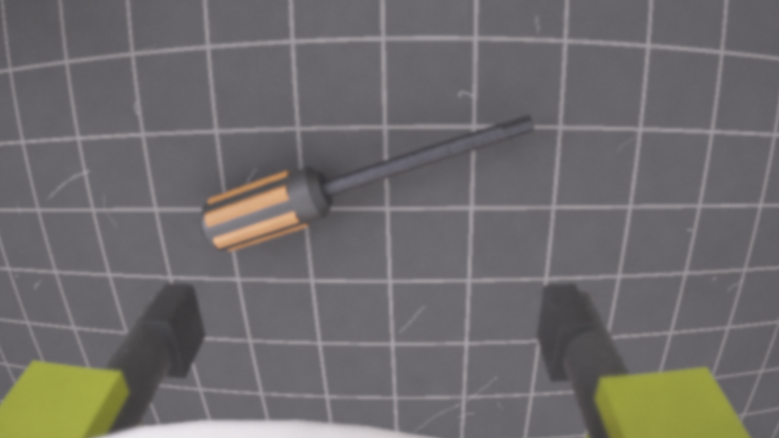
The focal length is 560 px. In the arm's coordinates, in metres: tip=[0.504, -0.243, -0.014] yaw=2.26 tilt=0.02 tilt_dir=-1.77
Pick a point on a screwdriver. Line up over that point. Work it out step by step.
Screwdriver: at (313, 192)
Where the gripper would land: (386, 181)
Error right in the picture ≈ -0.022 m
Error up in the picture ≈ 0.002 m
Picture right, in the arm's axes = (cos(yaw), sin(yaw)) = (cos(2.26), sin(2.26)) = (-0.636, 0.772)
Picture up, in the arm's axes = (-sin(yaw), cos(yaw)) = (-0.772, -0.636)
Move = error right × picture right + error up × picture up = -0.022 × (-0.636, 0.772) + 0.002 × (-0.772, -0.636) = (0.012, -0.018) m
New position = tip + move = (0.504, -0.243) + (0.012, -0.018) = (0.516, -0.261) m
Length of the move = √(0.012² + (-0.018)²) = 0.022 m
Lined up already (within 0.02 m)? 0.022 ≥ 0.02, so no
